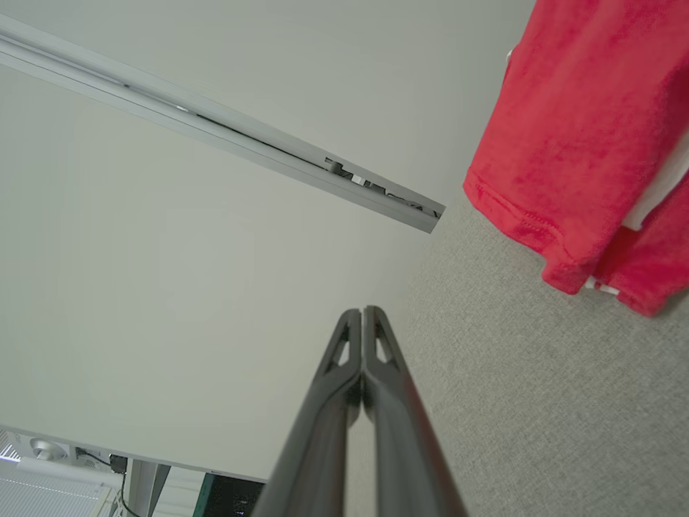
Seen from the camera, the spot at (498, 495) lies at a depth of 18.5 centimeters.
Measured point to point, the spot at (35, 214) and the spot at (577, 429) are 92.5 centimeters apart.
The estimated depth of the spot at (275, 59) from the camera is 59.4 centimeters.
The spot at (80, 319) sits 82.8 centimeters from the camera.
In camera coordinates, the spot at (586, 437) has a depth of 15.1 centimeters.
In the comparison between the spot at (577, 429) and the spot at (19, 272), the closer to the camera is the spot at (577, 429).
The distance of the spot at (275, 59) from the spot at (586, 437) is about 64.5 centimeters.
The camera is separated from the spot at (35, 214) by 71.0 centimeters.
